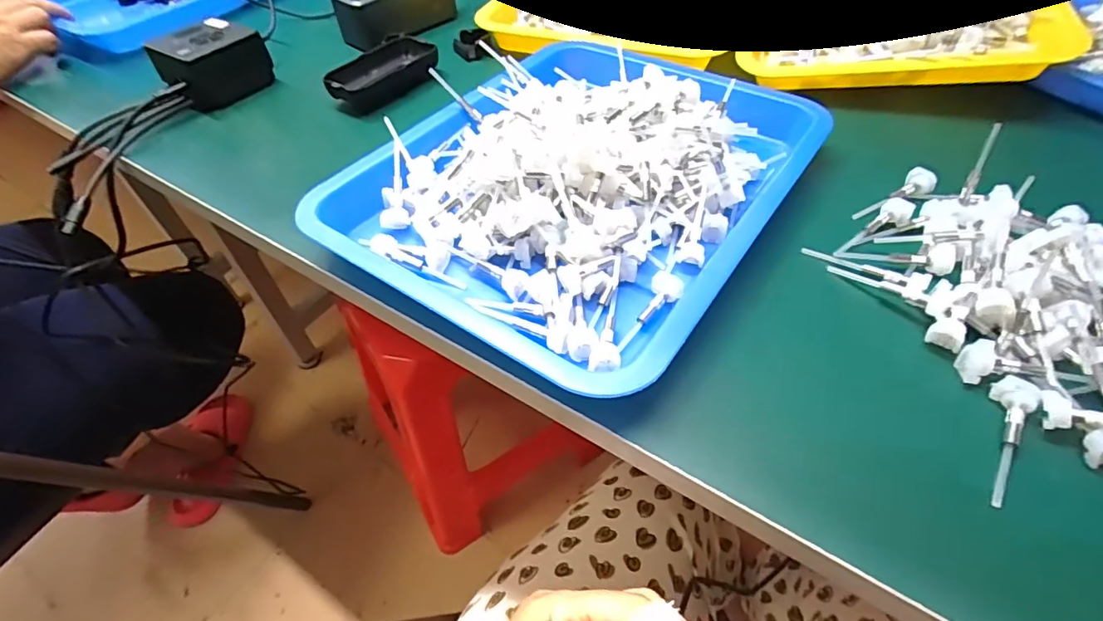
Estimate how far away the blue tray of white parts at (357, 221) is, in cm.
37.4
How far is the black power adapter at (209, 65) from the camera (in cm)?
51.1
